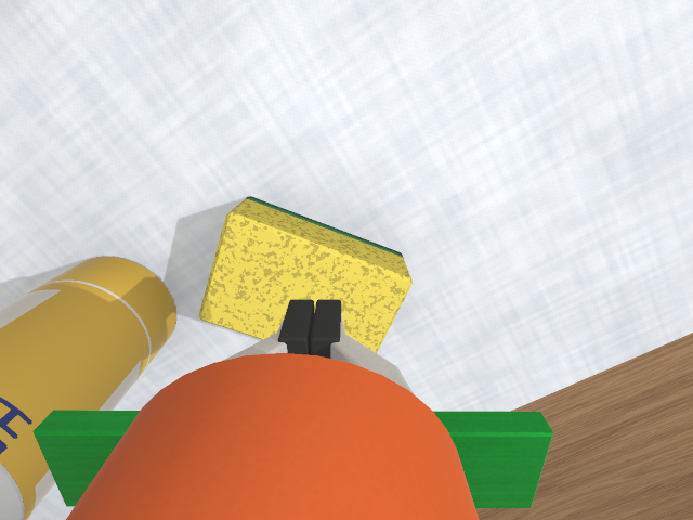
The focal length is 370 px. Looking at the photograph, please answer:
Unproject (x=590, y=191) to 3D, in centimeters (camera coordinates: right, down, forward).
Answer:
(13.1, -3.7, 19.6)

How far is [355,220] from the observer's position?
202 mm

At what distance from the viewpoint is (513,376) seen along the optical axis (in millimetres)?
242

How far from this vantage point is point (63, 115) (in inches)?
7.18

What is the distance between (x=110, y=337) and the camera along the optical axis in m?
0.164

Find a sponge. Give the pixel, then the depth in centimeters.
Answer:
(300, 267), 17.3 centimeters

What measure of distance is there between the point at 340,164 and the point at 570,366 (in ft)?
0.646

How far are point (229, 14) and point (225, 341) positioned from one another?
178 millimetres

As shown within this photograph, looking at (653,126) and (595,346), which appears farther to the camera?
(595,346)

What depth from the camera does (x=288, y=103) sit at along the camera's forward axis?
0.180m

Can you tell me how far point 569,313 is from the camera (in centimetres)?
22.4

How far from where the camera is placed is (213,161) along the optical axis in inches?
7.50

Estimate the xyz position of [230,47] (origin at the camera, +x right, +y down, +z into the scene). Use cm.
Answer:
(-5.4, -9.9, 17.1)

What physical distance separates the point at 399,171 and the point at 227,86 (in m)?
0.094

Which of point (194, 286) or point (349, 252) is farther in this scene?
point (194, 286)

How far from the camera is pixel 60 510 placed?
11.56 inches

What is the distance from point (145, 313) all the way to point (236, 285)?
0.179 ft

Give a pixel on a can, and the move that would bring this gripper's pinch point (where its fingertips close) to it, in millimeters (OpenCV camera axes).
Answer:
(72, 360), offset (-98, 18, 26)
